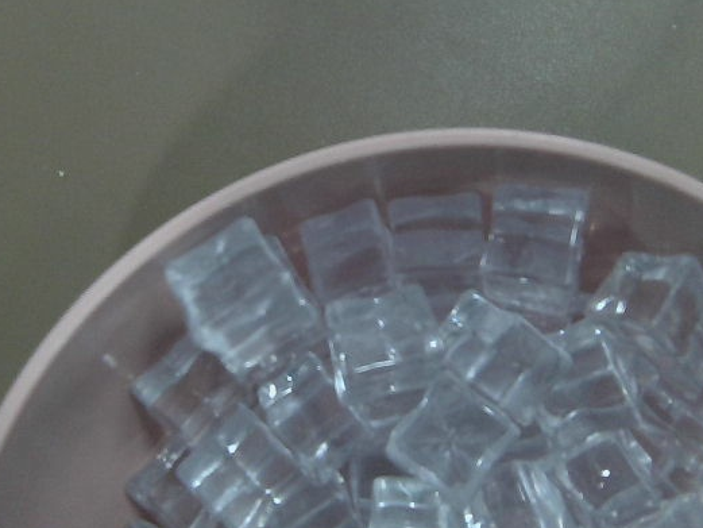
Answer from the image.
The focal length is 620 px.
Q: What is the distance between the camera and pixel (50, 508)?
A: about 13.9 centimeters
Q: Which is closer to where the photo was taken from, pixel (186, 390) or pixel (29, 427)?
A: pixel (29, 427)
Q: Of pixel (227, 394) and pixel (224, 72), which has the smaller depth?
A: pixel (227, 394)
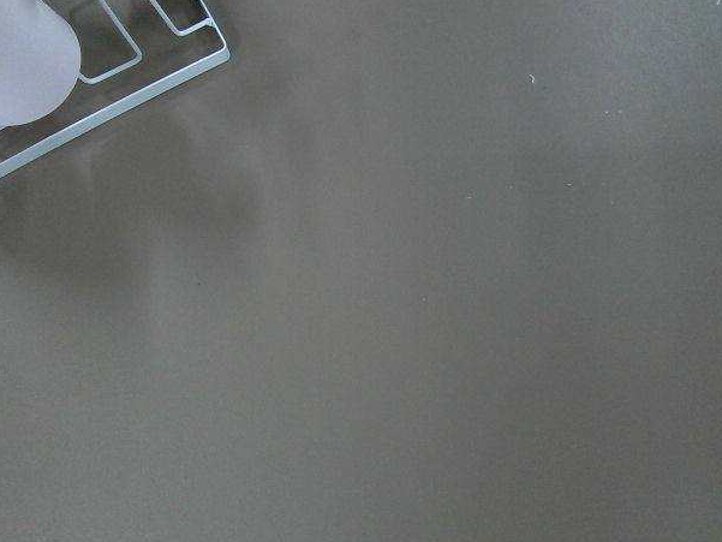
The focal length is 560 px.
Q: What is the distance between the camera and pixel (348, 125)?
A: about 41.3 centimeters
